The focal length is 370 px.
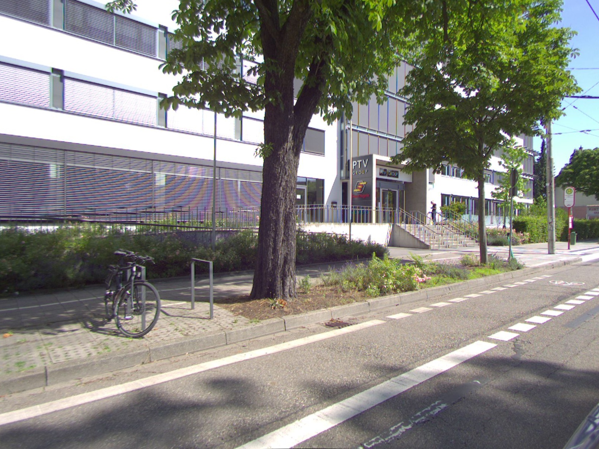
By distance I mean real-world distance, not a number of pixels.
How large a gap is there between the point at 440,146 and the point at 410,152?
171cm

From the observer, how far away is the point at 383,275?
8225 mm

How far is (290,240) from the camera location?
45.7 feet

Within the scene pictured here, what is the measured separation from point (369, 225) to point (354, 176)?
429 cm

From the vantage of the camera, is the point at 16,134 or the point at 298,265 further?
the point at 16,134

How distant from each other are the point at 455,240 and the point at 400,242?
3.92 meters

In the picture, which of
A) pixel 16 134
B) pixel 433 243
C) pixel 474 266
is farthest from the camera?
pixel 433 243

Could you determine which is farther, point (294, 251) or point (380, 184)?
point (380, 184)

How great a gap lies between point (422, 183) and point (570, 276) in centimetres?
1650

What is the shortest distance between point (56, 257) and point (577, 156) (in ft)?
144

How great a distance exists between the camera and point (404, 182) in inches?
1092

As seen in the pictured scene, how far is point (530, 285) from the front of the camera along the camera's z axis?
9.11 meters

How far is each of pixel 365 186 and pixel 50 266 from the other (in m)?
17.6

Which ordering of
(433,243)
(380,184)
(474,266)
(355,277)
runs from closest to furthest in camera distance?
(355,277) < (474,266) < (433,243) < (380,184)

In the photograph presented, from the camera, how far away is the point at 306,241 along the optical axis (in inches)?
539

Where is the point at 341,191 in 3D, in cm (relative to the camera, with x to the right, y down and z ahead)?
(302, -228, 2624)

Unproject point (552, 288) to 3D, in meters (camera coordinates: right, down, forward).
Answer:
(6.06, 1.47, 8.72)

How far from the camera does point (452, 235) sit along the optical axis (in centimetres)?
2300

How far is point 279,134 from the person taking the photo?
6570 mm

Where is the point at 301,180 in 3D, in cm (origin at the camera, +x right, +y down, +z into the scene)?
(15, -259, 2282)

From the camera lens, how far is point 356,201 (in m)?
23.3

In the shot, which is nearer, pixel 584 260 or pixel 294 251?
pixel 294 251

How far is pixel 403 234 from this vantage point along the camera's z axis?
2069 centimetres
